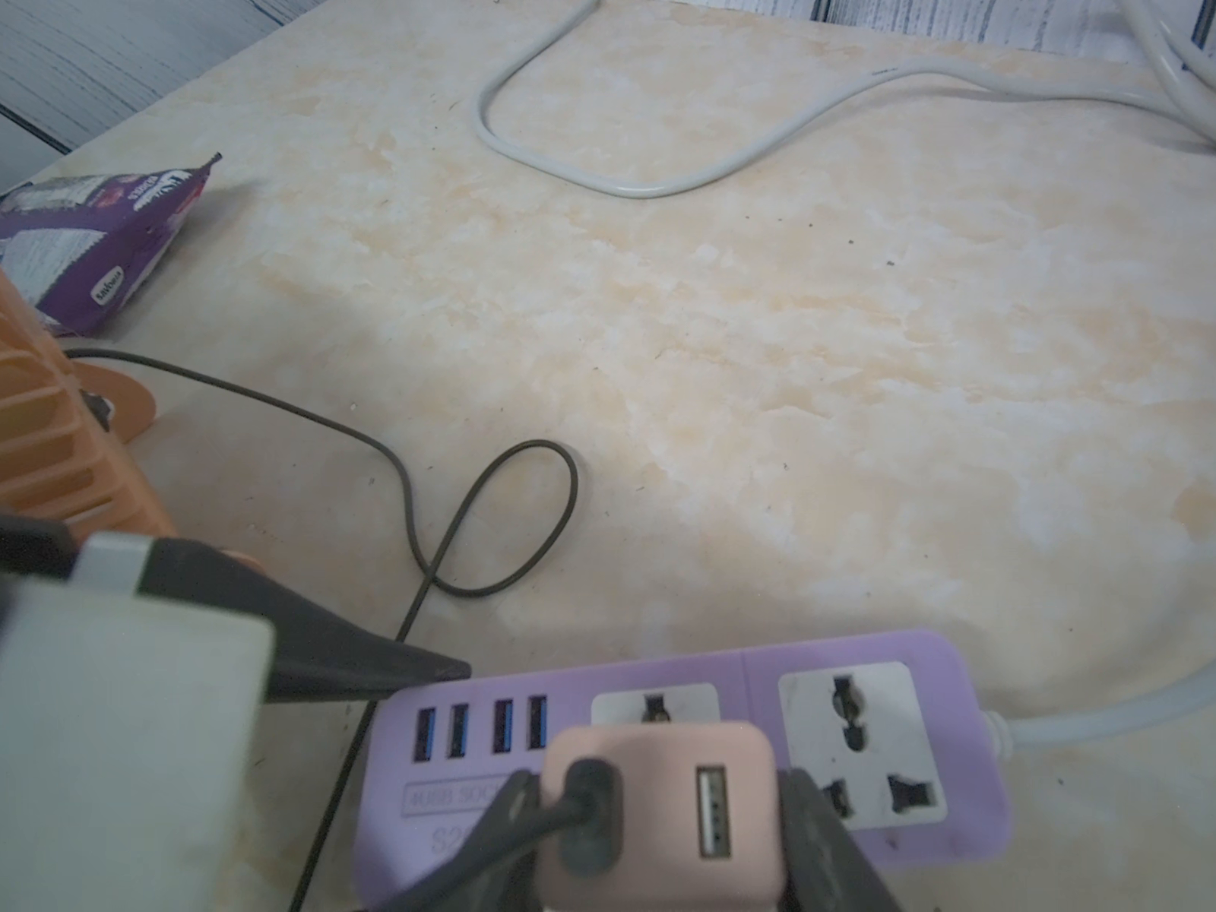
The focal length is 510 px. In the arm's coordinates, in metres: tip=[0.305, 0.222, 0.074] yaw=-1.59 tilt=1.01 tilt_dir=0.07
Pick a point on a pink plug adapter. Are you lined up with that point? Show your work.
Pink plug adapter: pixel (698, 809)
Spot straight below the gripper: (661, 768)
Gap right in the picture ≈ 0.007 m
Gap up in the picture ≈ -0.006 m
Picture right, in the arm's axes = (cos(yaw), sin(yaw)) = (cos(-1.59), sin(-1.59)) = (-0.019, -1.000)
Picture up, in the arm's axes = (-sin(yaw), cos(yaw)) = (1.000, -0.019)
Move = gap right × picture right + gap up × picture up = 0.007 × (-0.019, -1.000) + (-0.006) × (1.000, -0.019) = (-0.006, -0.007) m
Target = tip + move = (0.305, 0.222) + (-0.006, -0.007) = (0.299, 0.215) m
Length of the move = √((-0.006)² + (-0.007)²) = 0.009 m
Lined up (within 0.02 m)? 0.009 < 0.02, so yes
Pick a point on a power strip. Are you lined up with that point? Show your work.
Power strip: pixel (866, 710)
Spot straight below the gripper: (661, 768)
Gap right in the picture ≈ 0.045 m
Gap up in the picture ≈ 0.013 m
Picture right, in the arm's axes = (cos(yaw), sin(yaw)) = (cos(-1.59), sin(-1.59)) = (-0.019, -1.000)
Picture up, in the arm's axes = (-sin(yaw), cos(yaw)) = (1.000, -0.019)
Move = gap right × picture right + gap up × picture up = 0.045 × (-0.019, -1.000) + 0.013 × (1.000, -0.019) = (0.012, -0.045) m
Target = tip + move = (0.305, 0.222) + (0.012, -0.045) = (0.317, 0.177) m
Length of the move = √(0.012² + (-0.045)²) = 0.047 m
Lined up (within 0.02 m)? 0.047 ≥ 0.02, so no
